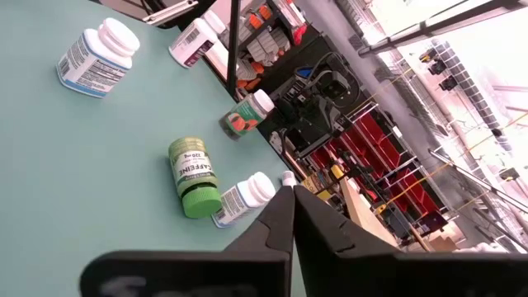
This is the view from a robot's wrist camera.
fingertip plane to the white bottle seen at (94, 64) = 19.6 centimetres
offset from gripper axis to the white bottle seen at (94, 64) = 18.9 centimetres to the left, 4.2 centimetres up
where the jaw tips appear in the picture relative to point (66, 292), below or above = above
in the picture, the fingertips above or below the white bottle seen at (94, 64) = below
